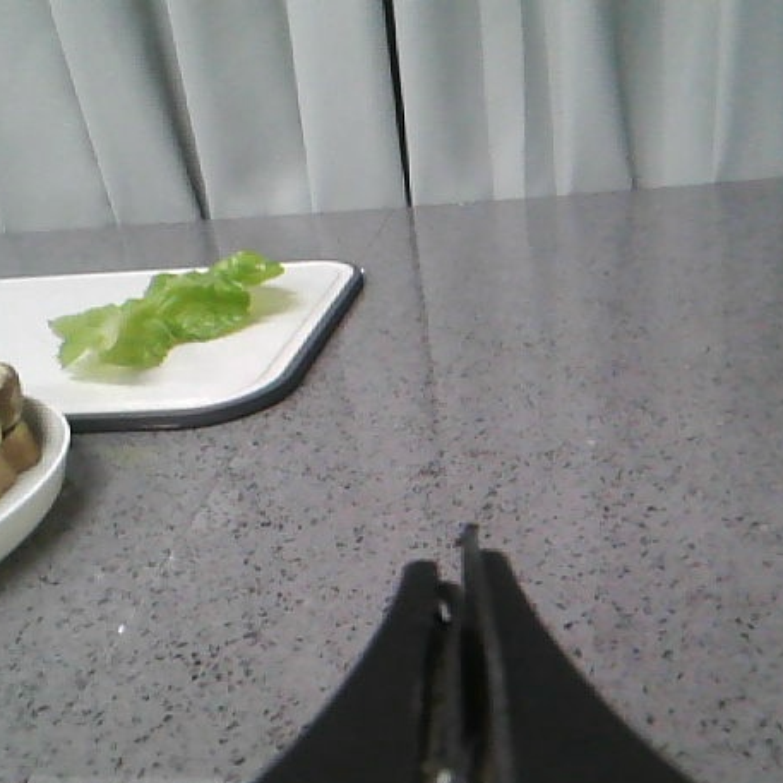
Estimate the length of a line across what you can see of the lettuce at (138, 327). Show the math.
Actual size ≈ 13.4 cm
Edges: (61, 361), (281, 266)
Apparent size = √((281 − 61)² + (361 − 266)²) = 240 px
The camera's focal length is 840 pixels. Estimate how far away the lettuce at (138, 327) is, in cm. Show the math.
Depth = focal length × actual size / apparent size = 840 × 13.4 / 240 = 46.9 cm
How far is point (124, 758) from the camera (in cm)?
21.4
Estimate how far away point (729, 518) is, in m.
0.28
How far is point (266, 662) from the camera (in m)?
0.24
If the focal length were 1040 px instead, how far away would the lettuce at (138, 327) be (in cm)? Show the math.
Depth = focal length × actual size / apparent size = 1040 × 13.4 / 240 = 58.1 cm
